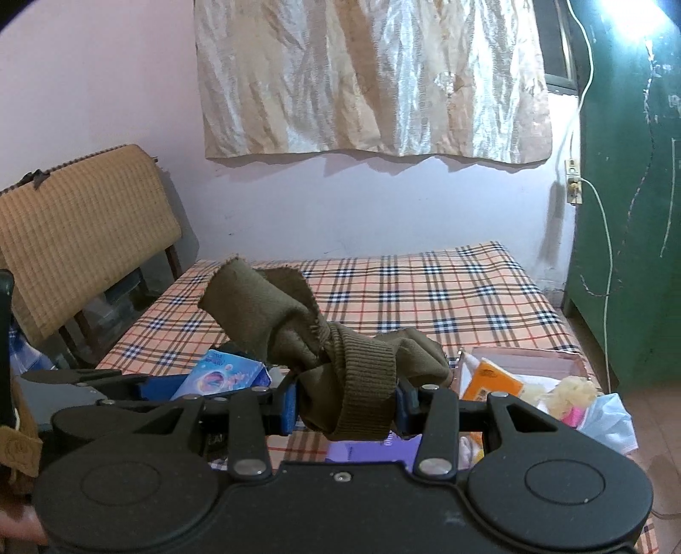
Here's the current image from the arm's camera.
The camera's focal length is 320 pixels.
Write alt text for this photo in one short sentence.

A black gripper holds a knotted brown cloth in front of a bed with a plaid cover.

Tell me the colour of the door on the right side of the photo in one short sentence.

The door is green.

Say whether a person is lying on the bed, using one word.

No

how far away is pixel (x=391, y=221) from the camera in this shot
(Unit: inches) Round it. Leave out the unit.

45

